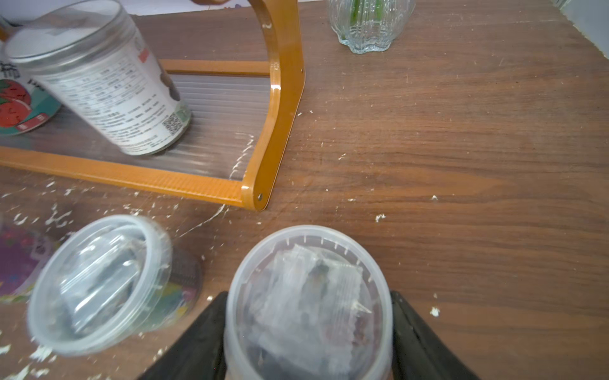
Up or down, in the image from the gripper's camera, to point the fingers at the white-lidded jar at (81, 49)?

up

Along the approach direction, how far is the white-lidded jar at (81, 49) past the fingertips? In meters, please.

approximately 0.11 metres

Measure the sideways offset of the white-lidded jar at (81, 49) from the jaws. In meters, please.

left by 0.16 metres

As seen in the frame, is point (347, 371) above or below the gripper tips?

below

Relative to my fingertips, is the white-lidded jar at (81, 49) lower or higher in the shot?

higher

